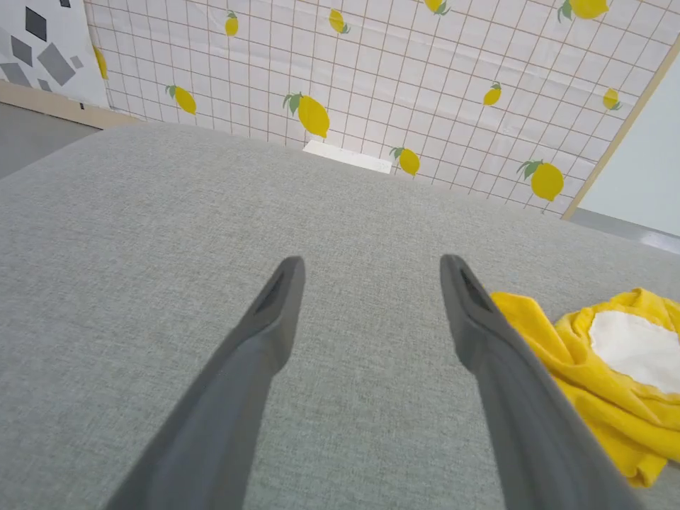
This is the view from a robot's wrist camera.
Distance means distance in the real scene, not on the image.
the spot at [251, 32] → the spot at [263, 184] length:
64cm
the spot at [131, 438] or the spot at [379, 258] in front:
the spot at [131, 438]
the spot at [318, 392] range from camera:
18cm
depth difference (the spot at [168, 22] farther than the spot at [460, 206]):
45cm
